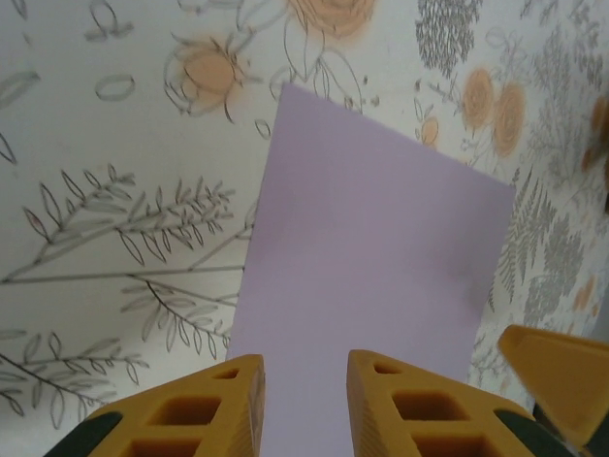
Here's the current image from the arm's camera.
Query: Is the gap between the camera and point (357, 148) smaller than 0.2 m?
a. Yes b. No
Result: a. Yes
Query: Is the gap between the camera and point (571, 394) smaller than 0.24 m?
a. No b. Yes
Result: b. Yes
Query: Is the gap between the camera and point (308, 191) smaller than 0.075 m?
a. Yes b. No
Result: b. No
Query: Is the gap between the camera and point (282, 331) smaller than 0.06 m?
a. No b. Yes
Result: a. No
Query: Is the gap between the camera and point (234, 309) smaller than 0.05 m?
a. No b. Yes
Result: a. No
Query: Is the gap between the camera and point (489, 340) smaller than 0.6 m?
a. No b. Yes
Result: b. Yes
